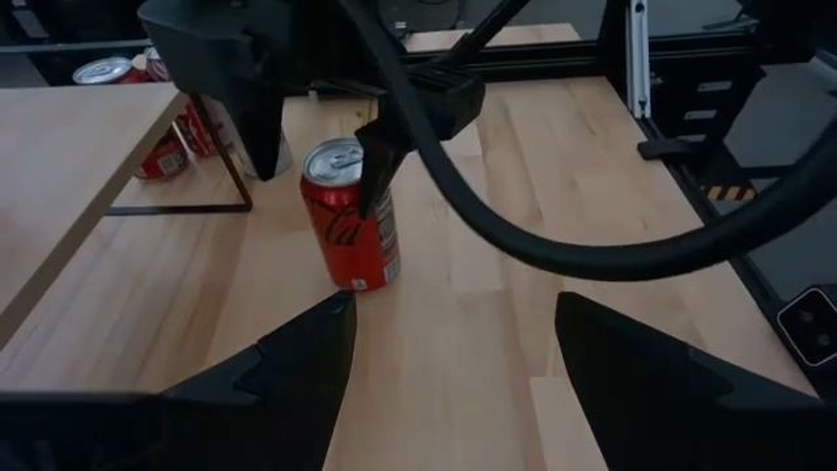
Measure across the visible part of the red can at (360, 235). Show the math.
True size ~ 12.7 cm
Edges: (326, 141), (379, 287)
Size in pixels = sqrt((379 - 326)**2 + (287 - 141)**2) = 155 px
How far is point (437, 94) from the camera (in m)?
0.187
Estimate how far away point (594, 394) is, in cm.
8.8
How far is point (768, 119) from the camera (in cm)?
196.2
